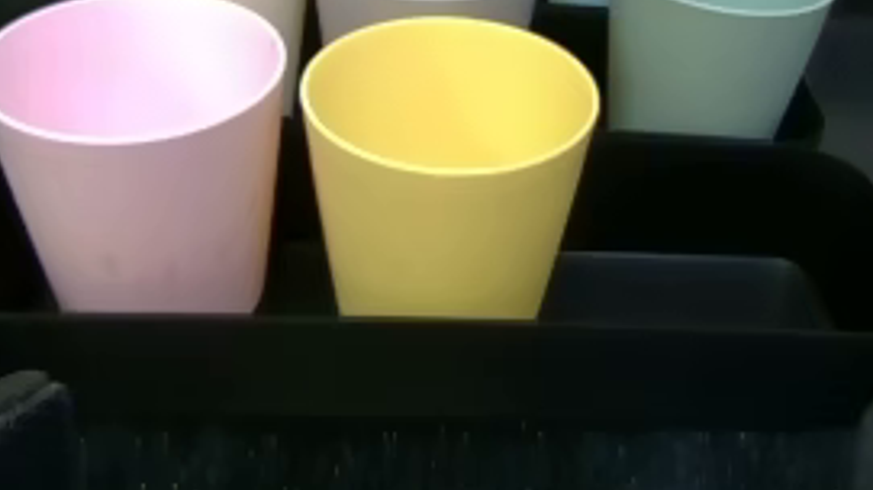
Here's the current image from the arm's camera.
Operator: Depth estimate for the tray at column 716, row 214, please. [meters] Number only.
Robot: 0.346
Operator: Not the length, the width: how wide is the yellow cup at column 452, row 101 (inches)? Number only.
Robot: 2.5
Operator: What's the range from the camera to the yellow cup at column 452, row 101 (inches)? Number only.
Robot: 11.6
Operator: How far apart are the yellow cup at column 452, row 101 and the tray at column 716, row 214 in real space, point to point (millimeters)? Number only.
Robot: 104
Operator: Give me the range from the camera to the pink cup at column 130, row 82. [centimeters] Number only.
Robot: 28.9
